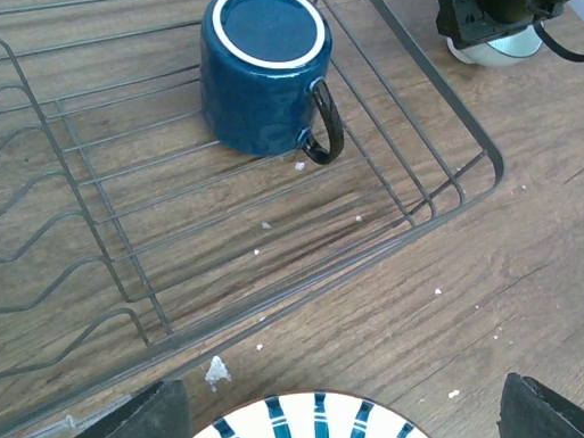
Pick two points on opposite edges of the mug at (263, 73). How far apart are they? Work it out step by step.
Real size ≈ 8.3 cm
Edge pixels: (200, 73), (326, 73)
Size in pixels = 326 − 200 = 126 px
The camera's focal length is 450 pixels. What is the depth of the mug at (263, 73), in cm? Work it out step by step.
Distance = focal length × real size / size in pixels = 450 × 8.3 / 126 = 29.6 cm
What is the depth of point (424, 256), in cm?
36.6
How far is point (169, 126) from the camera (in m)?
0.352
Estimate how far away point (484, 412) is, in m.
0.324
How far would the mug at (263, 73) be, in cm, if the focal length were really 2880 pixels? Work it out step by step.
Distance = focal length × real size / size in pixels = 2880 × 8.3 / 126 = 189.7 cm
